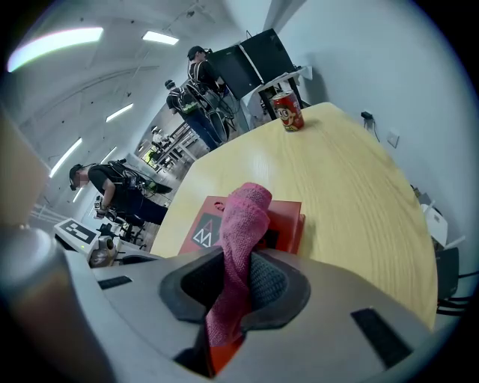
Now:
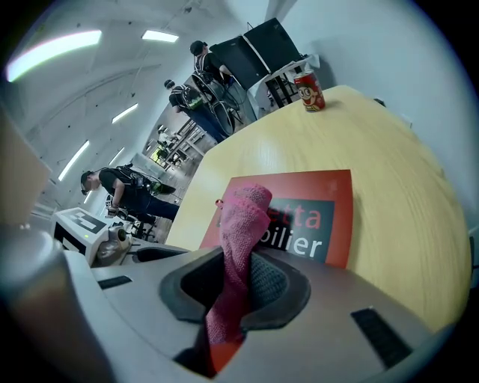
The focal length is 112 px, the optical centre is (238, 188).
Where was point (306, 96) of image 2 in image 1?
[284, 117]
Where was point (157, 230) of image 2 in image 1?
[146, 233]
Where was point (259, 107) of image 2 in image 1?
[251, 115]
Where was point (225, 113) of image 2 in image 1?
[220, 120]
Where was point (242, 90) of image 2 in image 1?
[235, 100]
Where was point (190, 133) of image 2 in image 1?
[183, 136]
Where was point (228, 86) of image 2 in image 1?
[224, 95]
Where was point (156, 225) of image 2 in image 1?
[145, 228]
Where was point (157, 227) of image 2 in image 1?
[146, 230]
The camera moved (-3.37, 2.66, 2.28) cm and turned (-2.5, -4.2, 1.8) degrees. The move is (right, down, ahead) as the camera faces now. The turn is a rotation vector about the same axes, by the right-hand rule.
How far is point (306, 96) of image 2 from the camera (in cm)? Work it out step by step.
Match in image 1: (284, 117)
Lens distortion: too large to triangulate
Depth by eye: about 18.5 cm
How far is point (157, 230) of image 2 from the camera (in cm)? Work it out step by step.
Match in image 1: (146, 233)
Lens distortion: too large to triangulate
Depth by eye: about 247.9 cm
